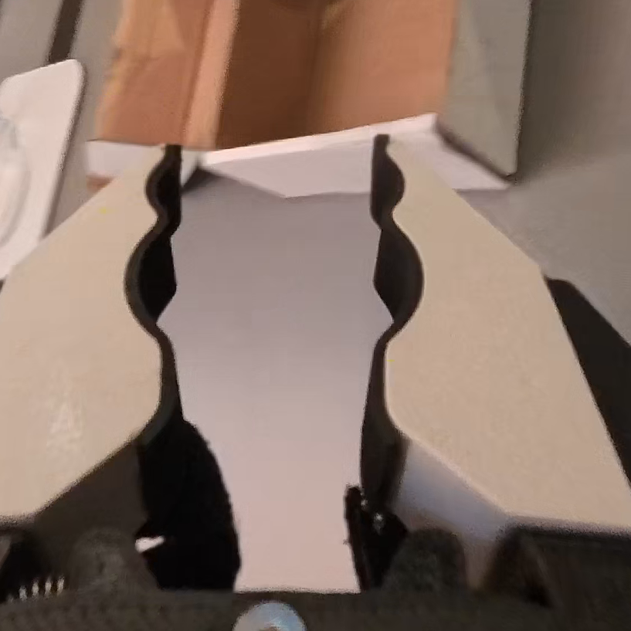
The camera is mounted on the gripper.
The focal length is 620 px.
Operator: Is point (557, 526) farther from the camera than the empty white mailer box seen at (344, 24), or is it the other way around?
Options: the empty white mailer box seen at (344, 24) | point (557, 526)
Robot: the empty white mailer box seen at (344, 24)
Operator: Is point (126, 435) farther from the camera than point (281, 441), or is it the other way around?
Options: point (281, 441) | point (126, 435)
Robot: point (281, 441)
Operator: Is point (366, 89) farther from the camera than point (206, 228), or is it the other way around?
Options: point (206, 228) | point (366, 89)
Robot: point (206, 228)
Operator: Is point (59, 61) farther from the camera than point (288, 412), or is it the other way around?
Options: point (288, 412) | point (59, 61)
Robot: point (59, 61)
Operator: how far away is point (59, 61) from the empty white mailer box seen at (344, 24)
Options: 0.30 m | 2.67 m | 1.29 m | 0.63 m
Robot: 0.30 m
